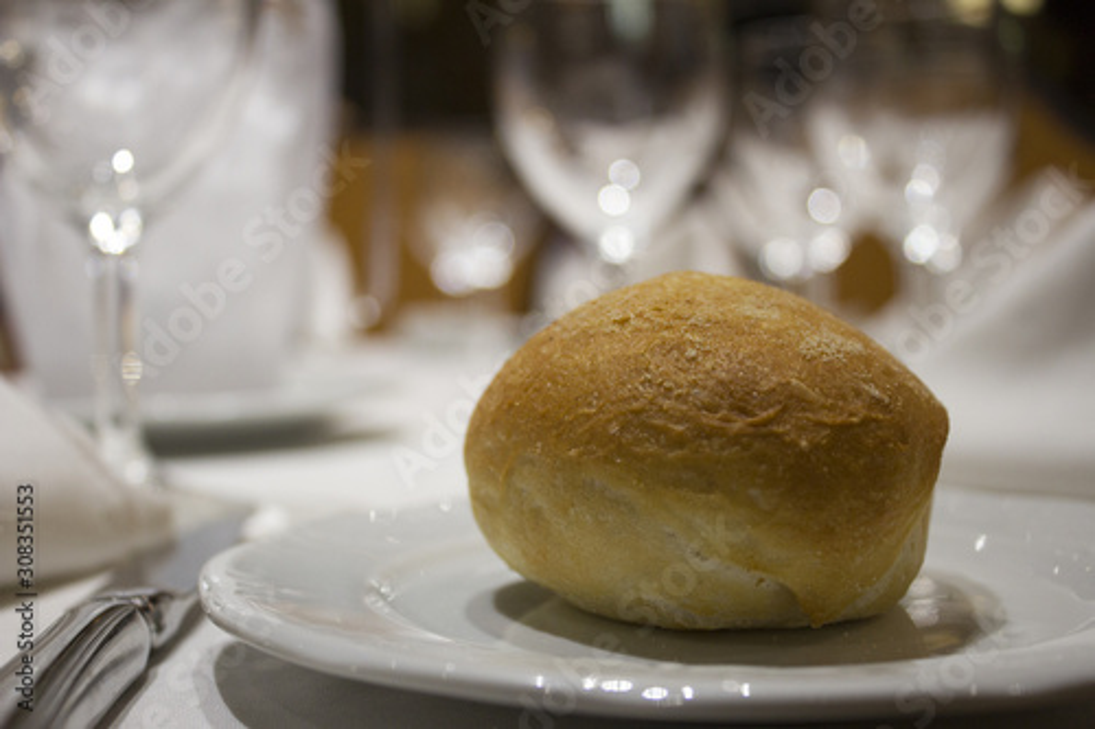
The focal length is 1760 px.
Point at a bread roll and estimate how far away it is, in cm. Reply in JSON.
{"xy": [706, 458], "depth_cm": 39.1}
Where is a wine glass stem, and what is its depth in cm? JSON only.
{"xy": [117, 366], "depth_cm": 53.0}
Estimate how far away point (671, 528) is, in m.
0.395
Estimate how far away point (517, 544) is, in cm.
41.5
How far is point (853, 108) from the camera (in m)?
0.741
